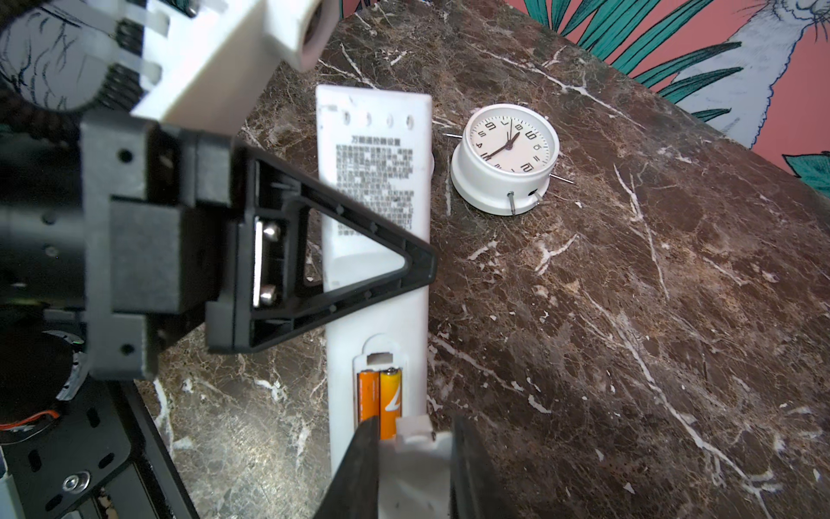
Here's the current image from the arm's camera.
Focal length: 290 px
With equal real widths, which would appear wider in the image: the small orange battery at (390,377) or the round white clock at (505,154)?
=> The small orange battery
Judging sizes from this photo as if everything were the same distance away, would you underestimate or overestimate the size of the round white clock at (505,154) relative to the small orange battery at (390,377)?
=> Underestimate
Taking the top-left corner as the origin, which would have the maximum y pixel coordinate, the round white clock at (505,154) or the small orange battery at (390,377)?
=> The small orange battery
